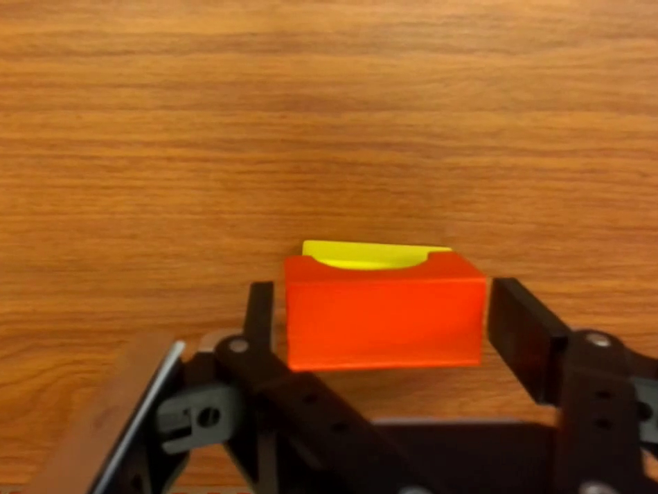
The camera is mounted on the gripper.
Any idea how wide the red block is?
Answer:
3.0 cm
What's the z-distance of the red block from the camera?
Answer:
15.4 cm
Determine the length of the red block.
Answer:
6.0 cm
